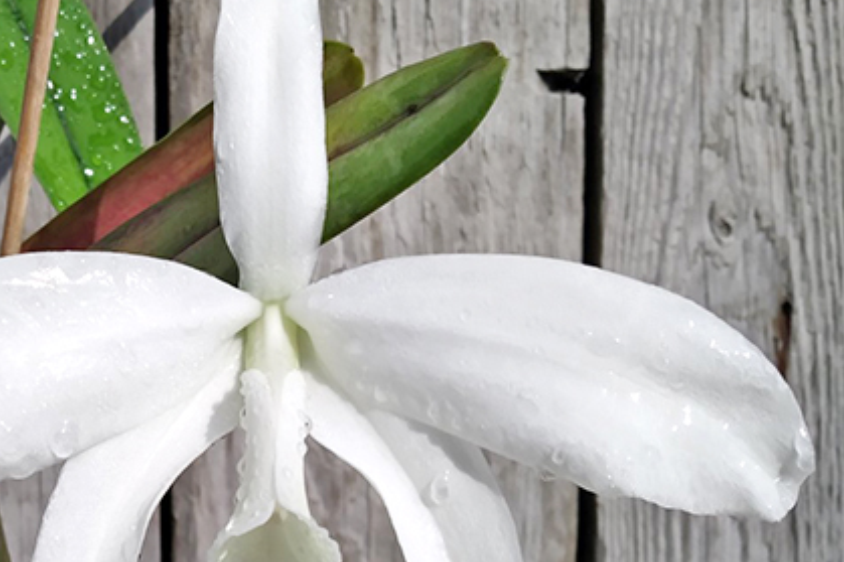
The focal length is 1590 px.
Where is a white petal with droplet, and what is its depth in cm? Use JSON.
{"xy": [569, 377], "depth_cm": 26.1}
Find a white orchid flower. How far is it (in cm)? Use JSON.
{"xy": [287, 385], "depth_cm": 27.0}
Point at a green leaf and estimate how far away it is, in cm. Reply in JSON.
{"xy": [355, 148], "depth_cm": 29.3}
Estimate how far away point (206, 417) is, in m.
0.277
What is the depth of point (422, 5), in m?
0.392
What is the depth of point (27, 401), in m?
0.259
